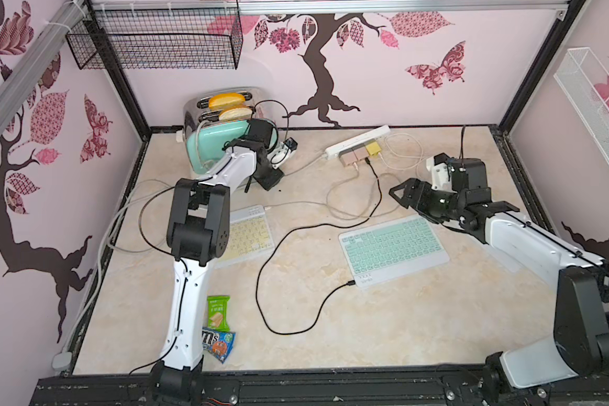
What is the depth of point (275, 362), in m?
0.80
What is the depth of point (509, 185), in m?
1.09
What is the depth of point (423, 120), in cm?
124.6
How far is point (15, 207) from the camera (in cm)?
73.2
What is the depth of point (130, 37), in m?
1.23
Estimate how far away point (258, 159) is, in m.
0.85
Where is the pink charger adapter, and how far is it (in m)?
(350, 158), 1.131 m
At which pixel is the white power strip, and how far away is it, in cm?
(332, 153), 113.0 cm
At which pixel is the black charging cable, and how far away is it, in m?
(372, 169), 1.130 m
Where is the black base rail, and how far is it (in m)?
(434, 394), 0.762 m
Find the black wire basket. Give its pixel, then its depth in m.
(189, 29), 0.957 m
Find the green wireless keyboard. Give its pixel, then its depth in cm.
(375, 253), 95.4 cm
